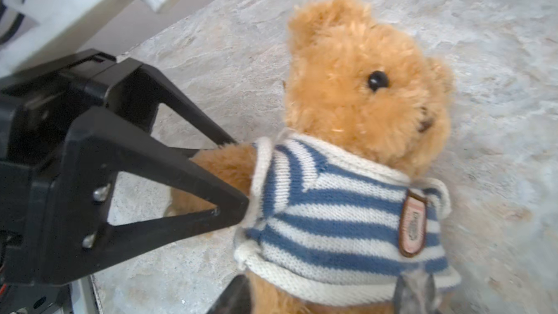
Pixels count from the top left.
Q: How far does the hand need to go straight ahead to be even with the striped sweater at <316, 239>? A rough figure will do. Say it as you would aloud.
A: four centimetres
